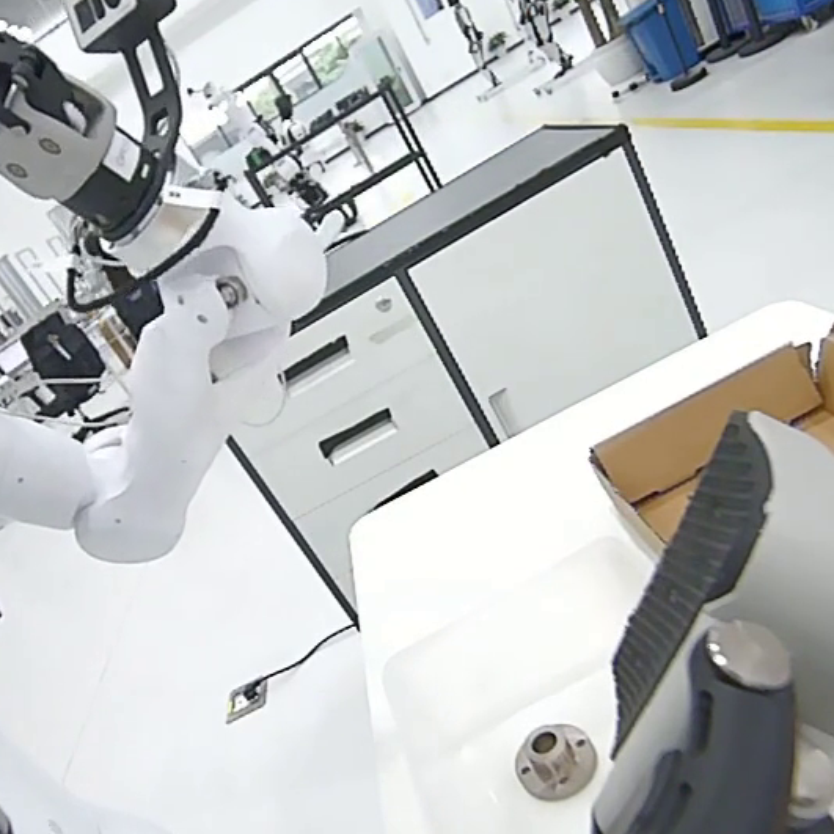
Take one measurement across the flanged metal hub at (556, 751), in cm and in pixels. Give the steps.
Real size ≈ 4.8 cm
Opposite edges: (556, 724), (556, 801)
Size in the image = 801 − 724 = 77 px
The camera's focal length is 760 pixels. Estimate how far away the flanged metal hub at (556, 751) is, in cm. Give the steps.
Depth = focal length × real size / size in the image = 760 × 4.8 / 77 = 47.4 cm
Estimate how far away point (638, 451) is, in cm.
69.1
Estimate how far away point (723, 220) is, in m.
2.932
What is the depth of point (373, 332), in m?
1.099
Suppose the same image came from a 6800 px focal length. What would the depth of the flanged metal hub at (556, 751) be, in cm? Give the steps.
Depth = focal length × real size / size in the image = 6800 × 4.8 / 77 = 423.9 cm
